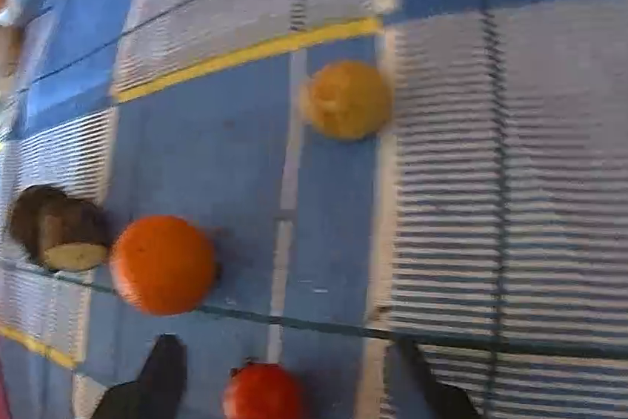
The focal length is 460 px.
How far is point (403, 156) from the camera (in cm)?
13.9
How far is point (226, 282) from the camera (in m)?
0.17
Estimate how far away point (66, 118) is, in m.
0.29
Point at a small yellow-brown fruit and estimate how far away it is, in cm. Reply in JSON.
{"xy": [345, 100], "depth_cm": 13.4}
